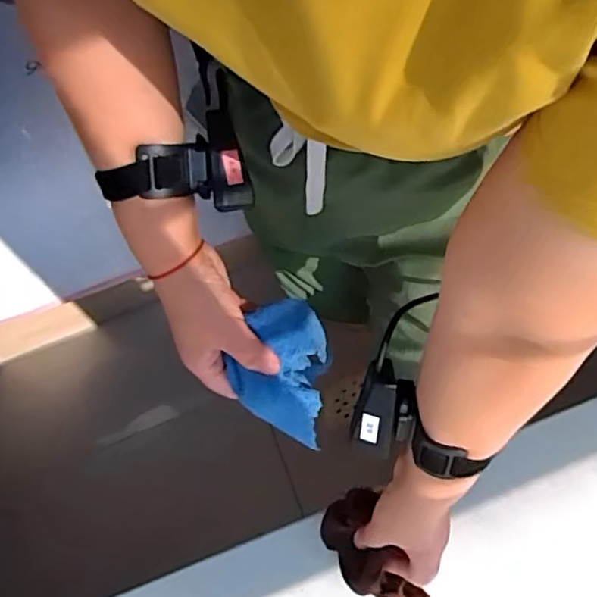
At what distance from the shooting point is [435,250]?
0.52m

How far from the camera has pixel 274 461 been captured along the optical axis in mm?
1162

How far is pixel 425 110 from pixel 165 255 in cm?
25.0

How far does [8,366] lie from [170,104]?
1145 millimetres

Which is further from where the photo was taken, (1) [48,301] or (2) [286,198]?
(1) [48,301]

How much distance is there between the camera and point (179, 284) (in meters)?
0.44

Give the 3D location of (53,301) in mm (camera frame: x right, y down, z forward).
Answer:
(-422, 6, 1045)

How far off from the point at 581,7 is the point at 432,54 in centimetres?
5.7

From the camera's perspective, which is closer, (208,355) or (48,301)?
(208,355)

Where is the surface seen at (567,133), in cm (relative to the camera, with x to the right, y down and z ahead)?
(9.3, -5.7, 20.9)

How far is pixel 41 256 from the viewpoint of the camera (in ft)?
3.10

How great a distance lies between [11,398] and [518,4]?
1.43 meters

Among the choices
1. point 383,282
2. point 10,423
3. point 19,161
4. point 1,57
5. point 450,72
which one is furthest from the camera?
point 10,423

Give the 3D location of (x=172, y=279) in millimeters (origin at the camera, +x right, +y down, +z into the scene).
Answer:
(-90, -14, 434)

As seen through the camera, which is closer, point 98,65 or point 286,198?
point 98,65

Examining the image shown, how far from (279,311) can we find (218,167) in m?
0.12

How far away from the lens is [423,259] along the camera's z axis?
520 mm

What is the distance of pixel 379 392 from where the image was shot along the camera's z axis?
0.43m

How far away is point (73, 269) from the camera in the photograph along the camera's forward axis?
3.162ft

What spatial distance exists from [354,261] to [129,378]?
96.3cm

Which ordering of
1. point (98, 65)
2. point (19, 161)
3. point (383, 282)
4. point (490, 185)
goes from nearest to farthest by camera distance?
1. point (490, 185)
2. point (98, 65)
3. point (383, 282)
4. point (19, 161)

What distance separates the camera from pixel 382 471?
1170 millimetres

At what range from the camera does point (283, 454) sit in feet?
3.86
